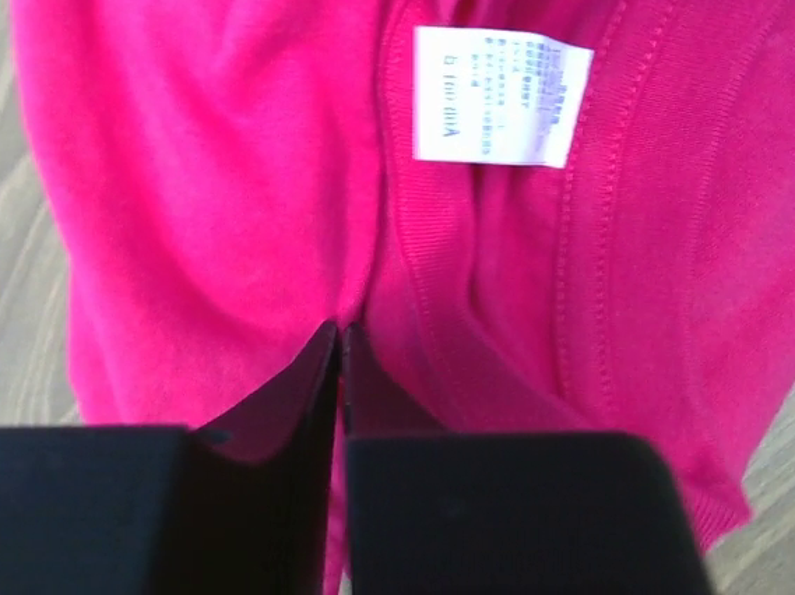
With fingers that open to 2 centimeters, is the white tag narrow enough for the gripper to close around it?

no

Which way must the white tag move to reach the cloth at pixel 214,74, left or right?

left

